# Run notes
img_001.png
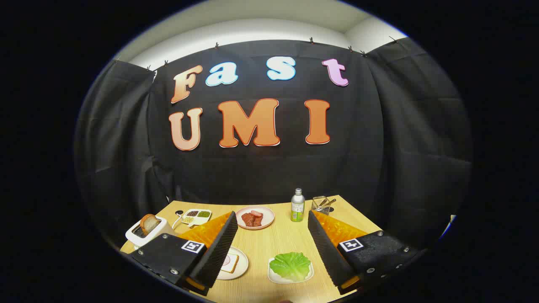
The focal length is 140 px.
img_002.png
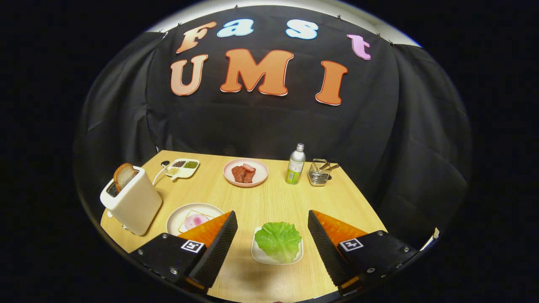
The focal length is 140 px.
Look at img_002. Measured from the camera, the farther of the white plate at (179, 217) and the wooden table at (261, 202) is the wooden table.
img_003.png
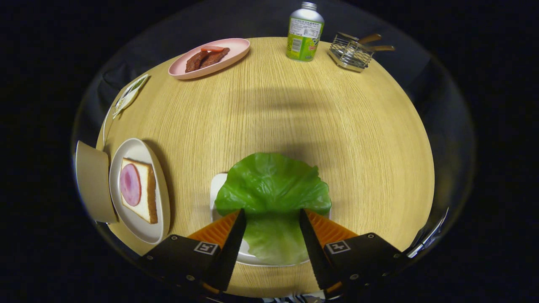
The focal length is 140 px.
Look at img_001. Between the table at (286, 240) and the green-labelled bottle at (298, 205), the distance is 18.7 centimetres.
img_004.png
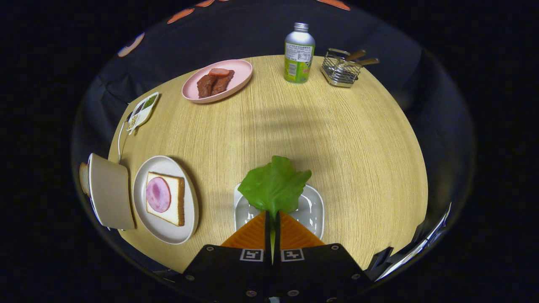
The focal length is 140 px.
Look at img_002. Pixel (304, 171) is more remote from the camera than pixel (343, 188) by 14.3 centimetres.
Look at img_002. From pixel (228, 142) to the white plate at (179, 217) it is 60.2 centimetres.
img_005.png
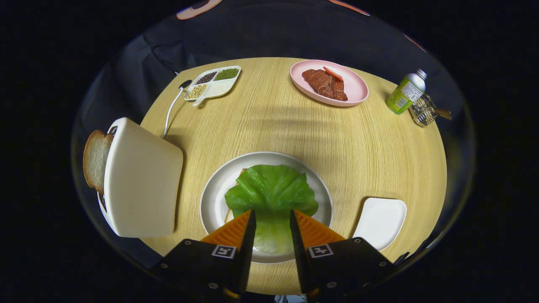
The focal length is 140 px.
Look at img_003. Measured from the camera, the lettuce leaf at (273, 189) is 13.8 centimetres away.
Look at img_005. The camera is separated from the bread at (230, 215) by 19.8 centimetres.
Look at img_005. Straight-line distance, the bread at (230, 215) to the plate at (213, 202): 4.1 centimetres.
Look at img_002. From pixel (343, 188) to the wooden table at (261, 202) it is 40.6 centimetres.
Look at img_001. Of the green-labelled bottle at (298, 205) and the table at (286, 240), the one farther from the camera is the green-labelled bottle.
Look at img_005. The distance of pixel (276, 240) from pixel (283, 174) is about 11.9 centimetres.
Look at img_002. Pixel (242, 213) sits 42.3 centimetres from the camera.
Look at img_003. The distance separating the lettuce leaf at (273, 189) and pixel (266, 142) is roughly 7.3 centimetres.
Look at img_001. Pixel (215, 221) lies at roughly 11.2 centimetres from the camera.
